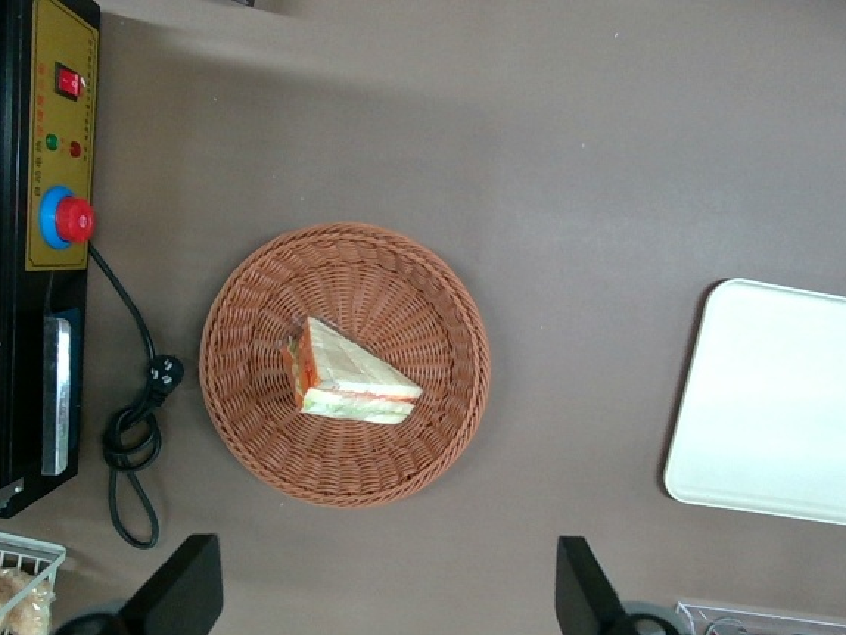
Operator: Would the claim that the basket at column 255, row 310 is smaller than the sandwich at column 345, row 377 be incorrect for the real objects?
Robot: yes
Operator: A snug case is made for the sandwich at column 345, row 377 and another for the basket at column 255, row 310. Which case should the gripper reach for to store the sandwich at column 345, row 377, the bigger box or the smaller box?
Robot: the smaller box
